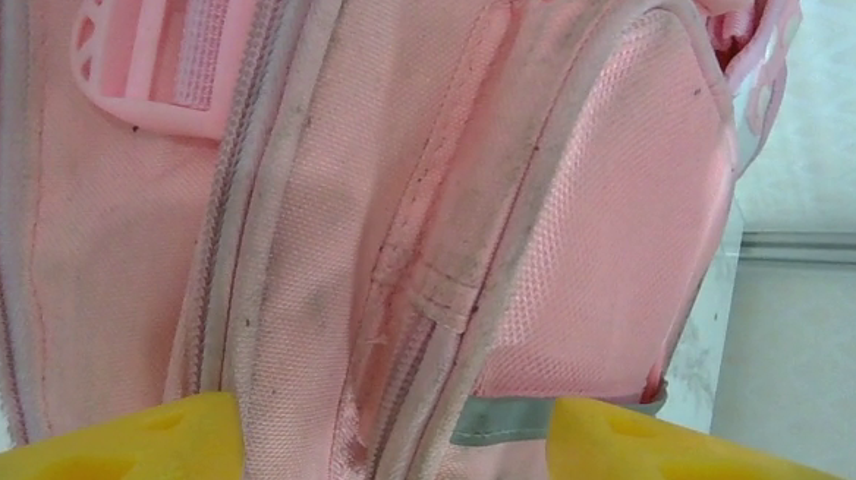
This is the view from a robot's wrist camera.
Hand cam up/down from the gripper axis for the backpack located at column 373, row 167:
up
lateral correction for the ridged pink plastic buckle located at column 161, row 25:
left
the backpack located at column 373, row 167 sideways correction (cm; count right as positive):
-0.5
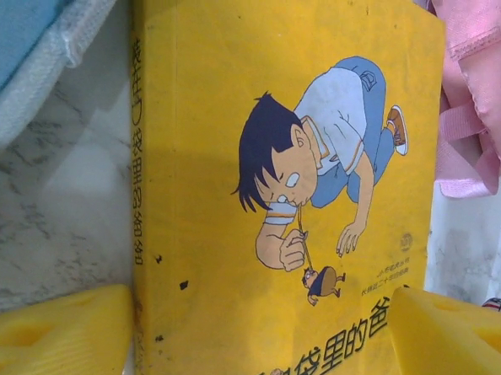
Hand cam up/down from the gripper axis for the yellow book located at column 284, row 115:
up
lateral correction for the pink backpack located at column 484, row 100:
right
the yellow book located at column 284, row 115 sideways correction (cm; use signs: + is right):
0.7
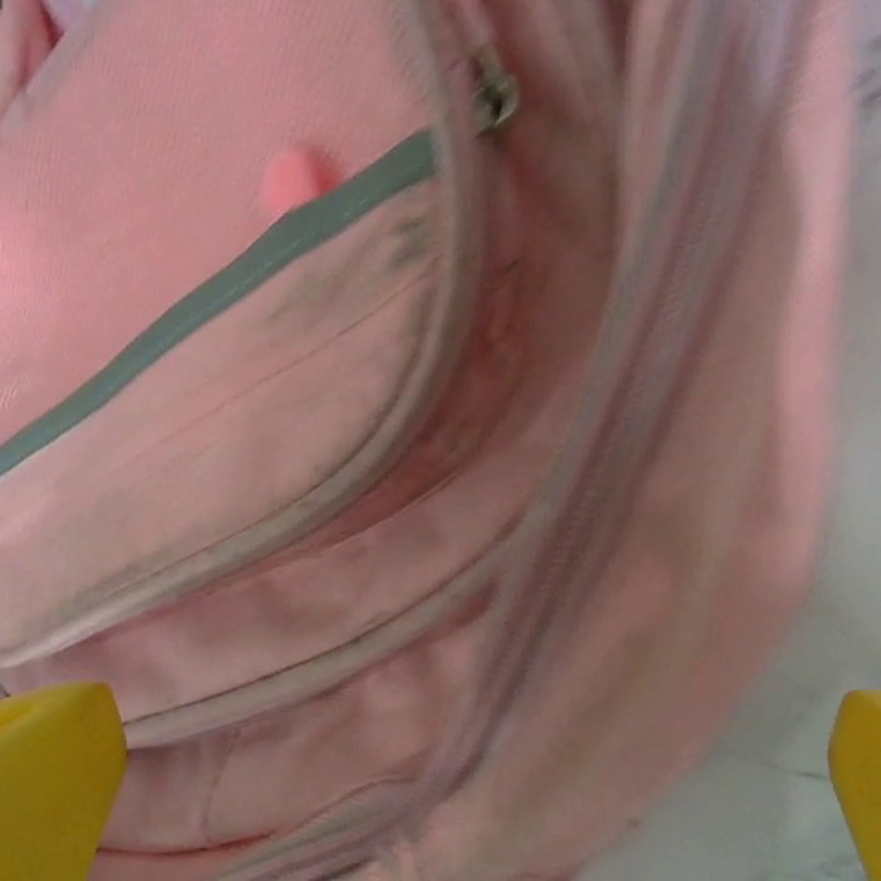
Hand cam up/down from the gripper axis for the grey-green strip located at column 410, row 164:
up
lateral correction for the grey-green strip located at column 410, row 164:
left
the pink backpack located at column 366, row 347 sideways correction (cm; count right as positive):
-2.0
